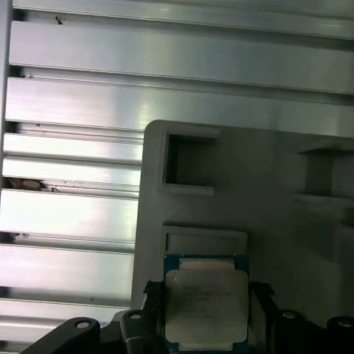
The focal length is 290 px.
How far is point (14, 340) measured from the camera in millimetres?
214

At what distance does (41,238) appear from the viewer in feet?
0.696

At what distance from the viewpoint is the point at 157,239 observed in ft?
0.662

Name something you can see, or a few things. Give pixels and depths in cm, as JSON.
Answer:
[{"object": "cpu", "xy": [206, 300], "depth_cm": 14.3}]

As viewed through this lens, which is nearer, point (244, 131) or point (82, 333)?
point (82, 333)

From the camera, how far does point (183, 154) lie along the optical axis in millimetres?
202

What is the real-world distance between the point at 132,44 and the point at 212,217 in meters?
0.134

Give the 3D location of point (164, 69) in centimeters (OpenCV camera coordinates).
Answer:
(-0.9, -7.6, 20.7)

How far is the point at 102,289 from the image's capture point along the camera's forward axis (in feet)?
0.693

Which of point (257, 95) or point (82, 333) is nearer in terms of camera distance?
point (82, 333)

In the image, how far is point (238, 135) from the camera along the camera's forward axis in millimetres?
201

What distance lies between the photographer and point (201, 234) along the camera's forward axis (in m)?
0.191

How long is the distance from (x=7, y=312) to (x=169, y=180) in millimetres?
157

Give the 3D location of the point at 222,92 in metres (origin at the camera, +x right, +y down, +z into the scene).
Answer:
(0.033, -0.060, 0.208)

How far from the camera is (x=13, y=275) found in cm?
21.2

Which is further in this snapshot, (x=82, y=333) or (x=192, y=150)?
(x=192, y=150)

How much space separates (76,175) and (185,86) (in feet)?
0.328

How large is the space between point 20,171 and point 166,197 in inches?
4.17
